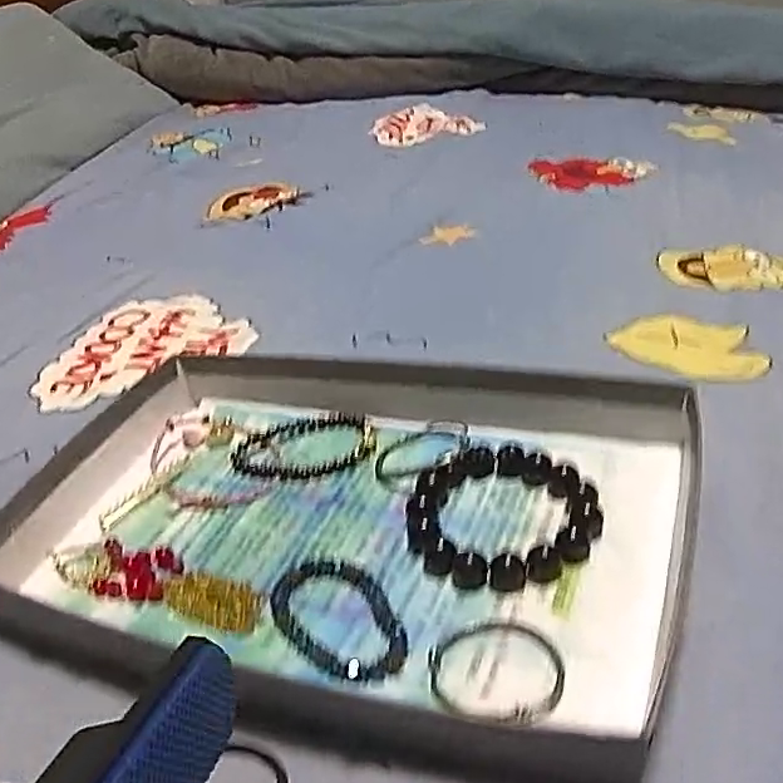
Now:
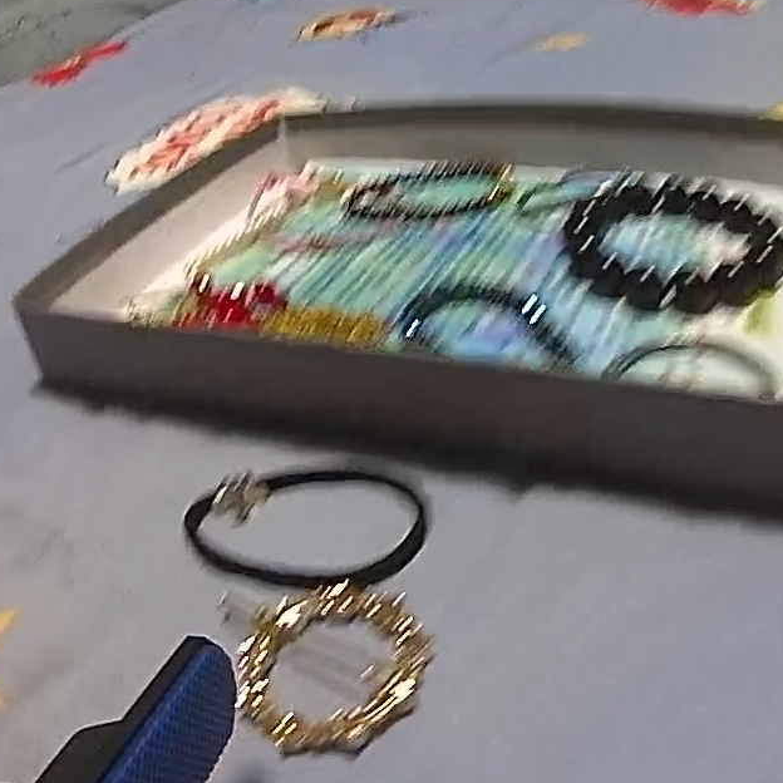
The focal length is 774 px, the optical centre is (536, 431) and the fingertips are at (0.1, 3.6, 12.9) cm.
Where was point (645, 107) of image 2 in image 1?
[489, 369]
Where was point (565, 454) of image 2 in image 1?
[387, 739]
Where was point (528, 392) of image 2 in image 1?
[355, 706]
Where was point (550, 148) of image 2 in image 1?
[409, 402]
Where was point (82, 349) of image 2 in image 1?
[18, 608]
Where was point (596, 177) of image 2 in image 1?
[446, 435]
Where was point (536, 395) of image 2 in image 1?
[360, 709]
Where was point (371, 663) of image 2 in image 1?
out of view
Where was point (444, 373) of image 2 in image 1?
[293, 687]
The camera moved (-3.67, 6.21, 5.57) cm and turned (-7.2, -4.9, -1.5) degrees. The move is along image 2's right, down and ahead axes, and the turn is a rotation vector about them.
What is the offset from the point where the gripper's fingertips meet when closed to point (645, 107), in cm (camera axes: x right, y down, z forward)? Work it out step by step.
Match in image 1: (489, 369)
Lens distortion: too large to triangulate
Depth by eye ≈ 30.8 cm
Right of the camera ≈ 4.7 cm
Down from the camera ≈ -13.9 cm
Offset = (right, down, depth) − fingertips = (4.7, -13.9, 30.8) − (0.1, 3.6, 12.9) = (4.6, -17.5, 17.9) cm
Would closing now pinch that exact spot? no
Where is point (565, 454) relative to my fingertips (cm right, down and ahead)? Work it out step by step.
Match in image 1: (387, 739)
Lens distortion: too large to triangulate
Depth by eye ≈ 18.4 cm
Right of the camera = (x − centre x) × depth ÷ focal length = (565 − 536) × 18.4 ÷ 774 = 0.7 cm
Down from the camera = (y − centre y) × depth ÷ focal length = (454 − 431) × 18.4 ÷ 774 = 0.5 cm
Offset = (right, down, depth) − fingertips = (0.7, 0.5, 18.4) − (0.1, 3.6, 12.9) = (0.6, -3.1, 5.5) cm
Would closing now pinch that exact spot? no
